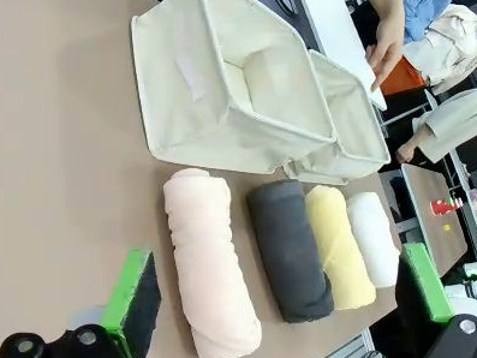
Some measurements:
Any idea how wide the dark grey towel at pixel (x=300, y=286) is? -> Approximately 7.8 centimeters.
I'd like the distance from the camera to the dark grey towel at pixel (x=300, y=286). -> Approximately 56.5 centimeters.
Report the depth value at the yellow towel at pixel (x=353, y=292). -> Approximately 69.4 centimeters.
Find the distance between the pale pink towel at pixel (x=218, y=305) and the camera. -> Approximately 41.9 centimeters.
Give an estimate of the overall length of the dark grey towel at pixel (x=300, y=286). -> Approximately 19.6 centimeters.
